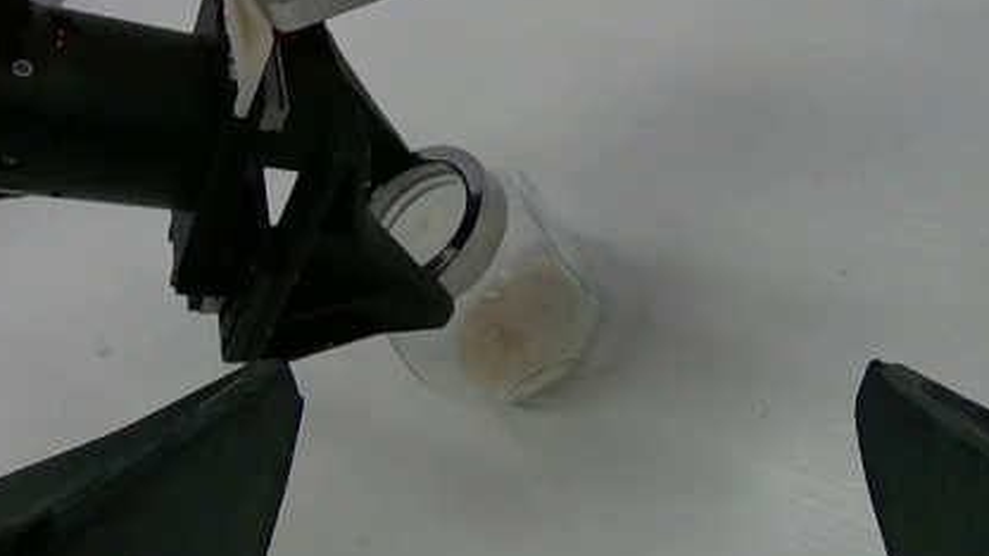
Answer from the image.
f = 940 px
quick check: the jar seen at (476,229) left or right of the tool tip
left
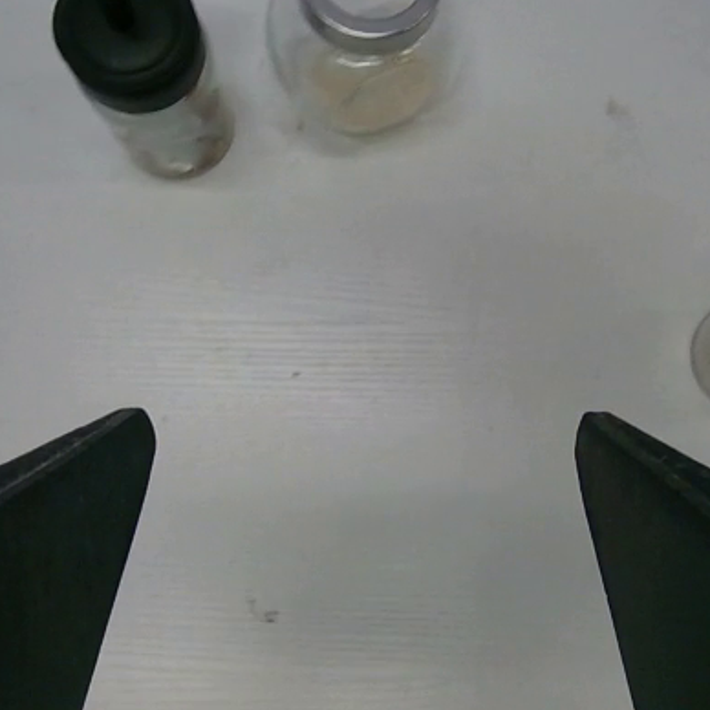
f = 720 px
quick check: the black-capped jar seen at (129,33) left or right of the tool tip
left
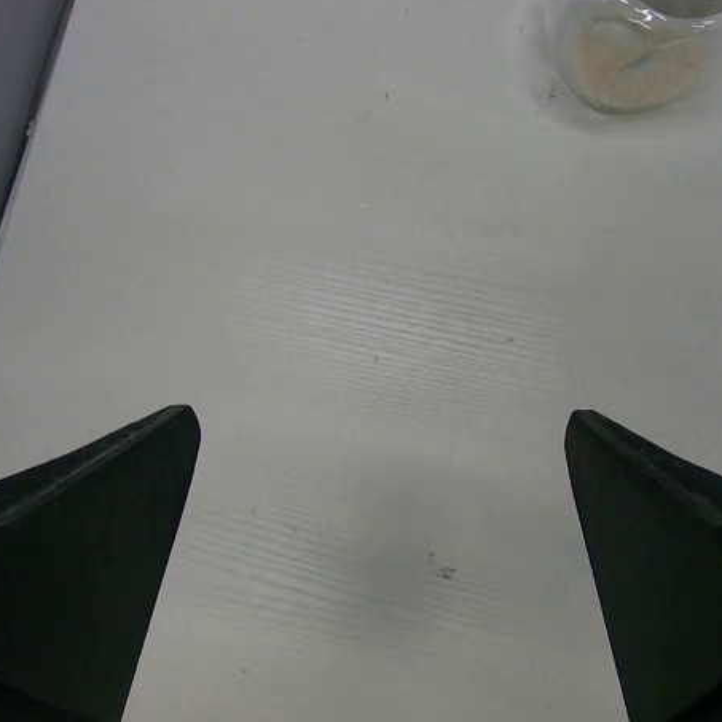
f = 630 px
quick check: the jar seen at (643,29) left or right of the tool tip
right
